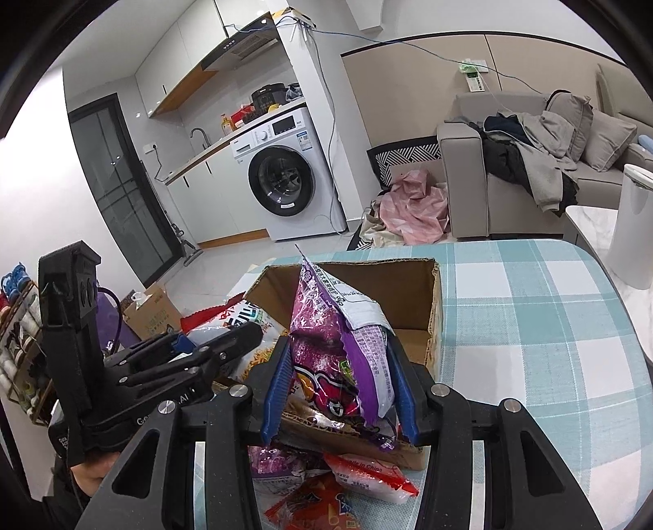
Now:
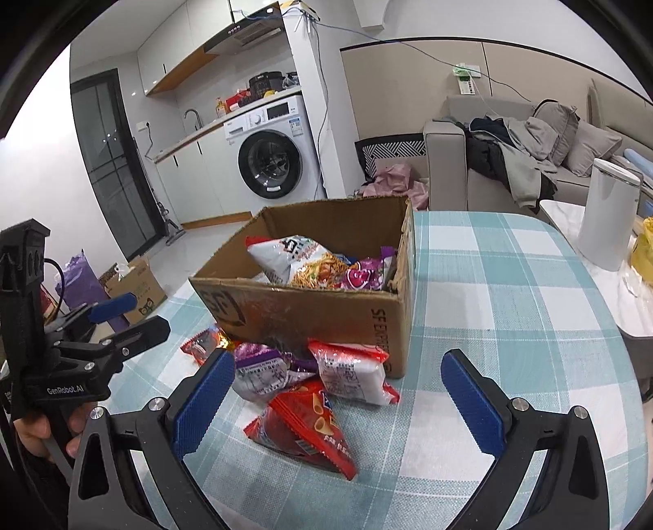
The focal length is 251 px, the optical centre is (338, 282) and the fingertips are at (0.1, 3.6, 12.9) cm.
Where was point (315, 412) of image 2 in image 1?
[331, 524]
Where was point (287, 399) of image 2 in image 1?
[302, 522]
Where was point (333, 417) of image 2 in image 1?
[350, 517]
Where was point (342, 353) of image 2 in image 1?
[358, 471]
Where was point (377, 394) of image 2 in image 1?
[393, 499]
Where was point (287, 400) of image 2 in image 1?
[299, 522]
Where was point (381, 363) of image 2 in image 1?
[398, 485]
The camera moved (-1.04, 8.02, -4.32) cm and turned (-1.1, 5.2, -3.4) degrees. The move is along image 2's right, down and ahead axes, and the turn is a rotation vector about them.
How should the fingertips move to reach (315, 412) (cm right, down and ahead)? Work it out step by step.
Match in image 1: (331, 524)
Lens distortion: too large to triangulate
Depth by eye: about 16.4 cm
Right of the camera: about -1.7 cm
Down from the camera: about 9.4 cm
Offset = (right, down, depth) - fingertips = (-1.7, 9.4, 16.4) - (0.1, 3.6, 12.9) = (-1.8, 5.8, 3.5) cm
Between the fingers? no
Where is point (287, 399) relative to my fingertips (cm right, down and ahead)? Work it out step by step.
Match in image 1: (302, 522)
Lens distortion: too large to triangulate
Depth by eye: about 15.3 cm
Right of the camera: about -3.4 cm
Down from the camera: about 7.9 cm
Offset = (right, down, depth) - fingertips = (-3.4, 7.9, 15.3) - (0.1, 3.6, 12.9) = (-3.5, 4.3, 2.4) cm
Between the fingers? no
